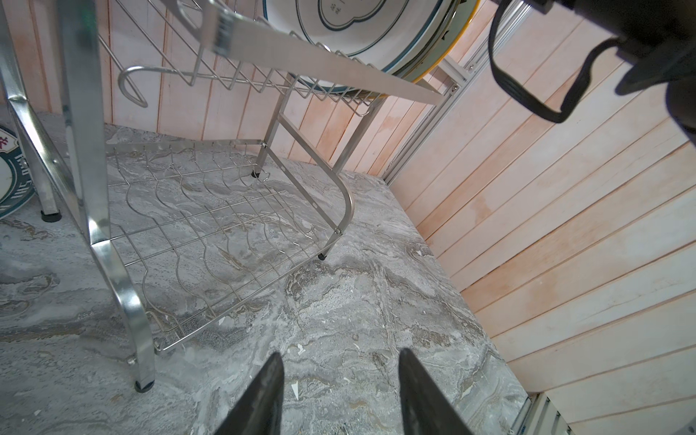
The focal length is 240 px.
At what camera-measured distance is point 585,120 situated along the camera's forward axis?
0.539 m

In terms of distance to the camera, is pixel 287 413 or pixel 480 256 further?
pixel 480 256

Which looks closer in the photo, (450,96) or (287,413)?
(287,413)

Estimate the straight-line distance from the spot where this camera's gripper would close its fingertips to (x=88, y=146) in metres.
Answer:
0.161

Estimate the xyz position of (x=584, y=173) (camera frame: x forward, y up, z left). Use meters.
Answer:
(0.541, 0.103, -0.541)

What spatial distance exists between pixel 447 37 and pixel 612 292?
62.3cm

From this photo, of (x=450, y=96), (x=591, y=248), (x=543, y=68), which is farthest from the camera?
(x=450, y=96)

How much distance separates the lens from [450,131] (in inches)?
29.41

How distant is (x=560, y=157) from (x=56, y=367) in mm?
893

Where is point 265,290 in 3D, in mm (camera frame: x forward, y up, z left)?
(380, -99, 119)

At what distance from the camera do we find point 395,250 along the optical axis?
633mm

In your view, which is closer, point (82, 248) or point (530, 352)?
point (82, 248)

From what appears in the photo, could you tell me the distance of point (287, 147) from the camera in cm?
62.7

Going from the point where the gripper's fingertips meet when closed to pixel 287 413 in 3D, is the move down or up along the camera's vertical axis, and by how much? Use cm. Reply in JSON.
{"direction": "down", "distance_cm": 16.8}

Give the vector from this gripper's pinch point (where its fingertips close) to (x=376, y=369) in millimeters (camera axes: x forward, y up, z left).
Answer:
(299, -172, -55)

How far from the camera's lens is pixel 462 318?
1.969ft

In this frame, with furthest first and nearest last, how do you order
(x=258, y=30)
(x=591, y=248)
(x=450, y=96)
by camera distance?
(x=450, y=96)
(x=591, y=248)
(x=258, y=30)

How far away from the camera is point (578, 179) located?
54.8cm

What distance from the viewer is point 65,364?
23.0 cm

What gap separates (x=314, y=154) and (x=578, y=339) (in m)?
0.695

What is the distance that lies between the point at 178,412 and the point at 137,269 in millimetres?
167

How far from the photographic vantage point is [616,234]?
50.8 centimetres

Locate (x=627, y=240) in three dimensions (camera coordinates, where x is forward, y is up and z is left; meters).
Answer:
(0.497, -0.033, -0.585)

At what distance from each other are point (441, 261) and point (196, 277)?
2.198 ft

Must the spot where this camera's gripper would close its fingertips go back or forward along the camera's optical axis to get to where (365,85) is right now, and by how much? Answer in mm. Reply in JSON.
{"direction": "forward", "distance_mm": 46}

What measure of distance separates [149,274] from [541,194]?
2.612 ft

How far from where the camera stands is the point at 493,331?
0.664 m
